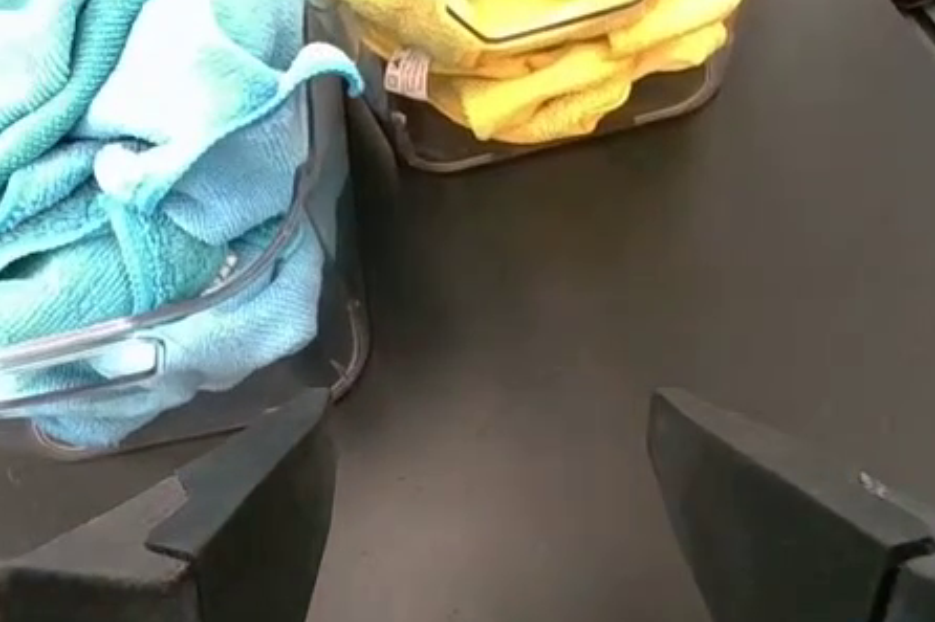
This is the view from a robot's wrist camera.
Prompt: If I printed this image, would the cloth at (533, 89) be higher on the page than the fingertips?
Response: yes

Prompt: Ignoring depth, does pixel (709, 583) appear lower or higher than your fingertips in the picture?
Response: lower

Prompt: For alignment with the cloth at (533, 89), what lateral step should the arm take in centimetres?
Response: right: 2.7 centimeters

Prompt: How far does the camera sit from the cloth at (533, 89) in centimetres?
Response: 25.3 centimeters

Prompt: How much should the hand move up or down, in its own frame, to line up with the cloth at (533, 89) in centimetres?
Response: up: 4.8 centimeters

